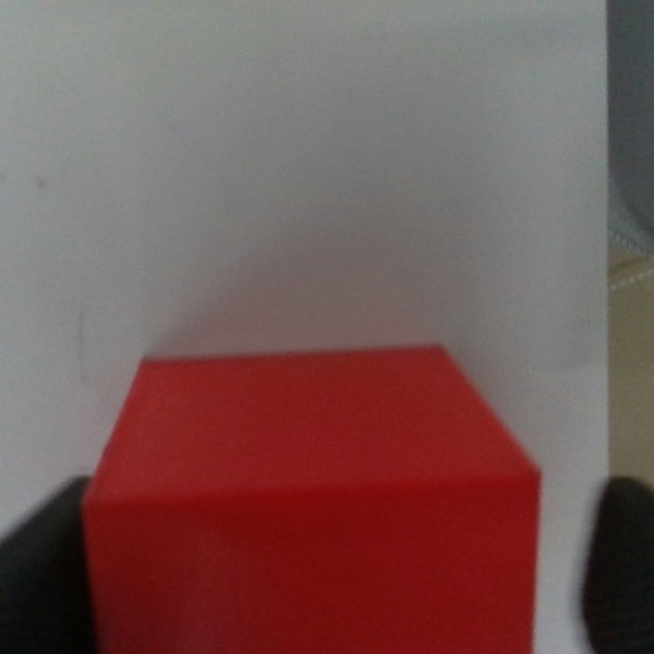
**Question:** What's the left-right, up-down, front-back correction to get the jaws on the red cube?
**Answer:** Left 0.6 cm; up 1.9 cm; back 1.9 cm.

